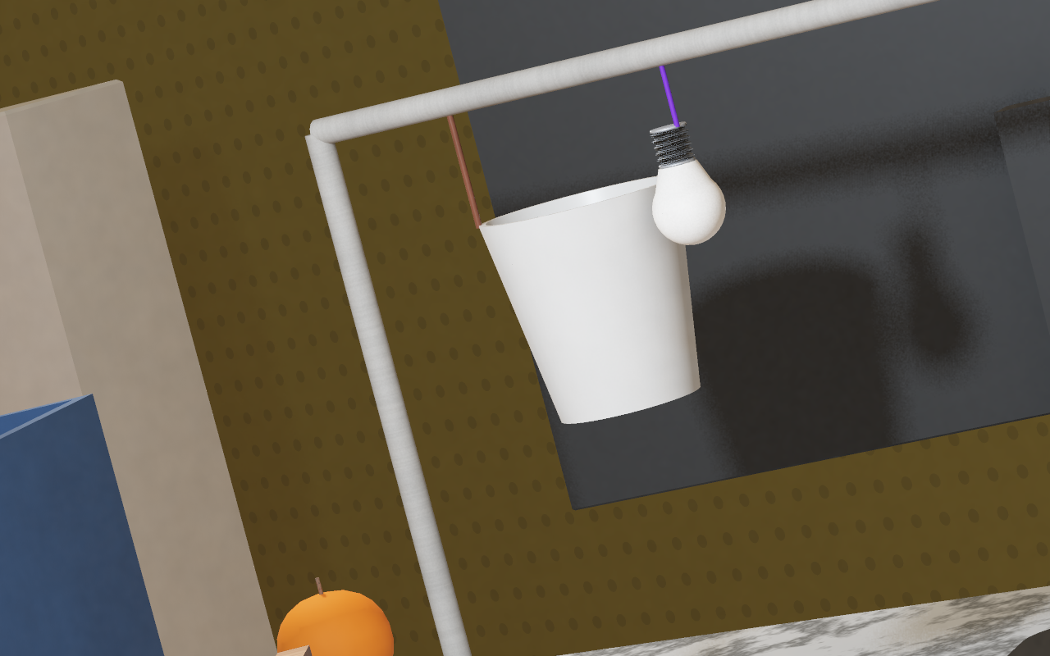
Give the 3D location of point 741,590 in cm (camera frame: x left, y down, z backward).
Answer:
(-26.7, 32.4, -552.3)

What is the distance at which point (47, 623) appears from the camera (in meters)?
2.48

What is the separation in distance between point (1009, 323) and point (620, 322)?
29.6cm

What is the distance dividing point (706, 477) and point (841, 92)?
0.21 m

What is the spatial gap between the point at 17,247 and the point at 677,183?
251.0cm

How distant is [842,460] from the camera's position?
210.04 inches

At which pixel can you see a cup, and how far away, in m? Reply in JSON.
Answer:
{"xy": [600, 300], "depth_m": 1.934}

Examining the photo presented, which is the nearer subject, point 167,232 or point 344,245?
point 344,245

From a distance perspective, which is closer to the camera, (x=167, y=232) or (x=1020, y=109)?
(x=1020, y=109)

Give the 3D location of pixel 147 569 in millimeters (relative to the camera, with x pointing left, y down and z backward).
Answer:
(370, 237, -4391)

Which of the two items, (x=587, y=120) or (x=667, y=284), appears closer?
(x=667, y=284)

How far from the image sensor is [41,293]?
4.35m

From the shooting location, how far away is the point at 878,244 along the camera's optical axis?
2179 mm

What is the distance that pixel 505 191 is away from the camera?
224.6 centimetres

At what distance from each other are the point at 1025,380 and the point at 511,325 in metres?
3.56

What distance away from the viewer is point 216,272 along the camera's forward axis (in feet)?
20.10

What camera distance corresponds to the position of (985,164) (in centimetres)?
215.1

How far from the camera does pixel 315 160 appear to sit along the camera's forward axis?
2002 millimetres
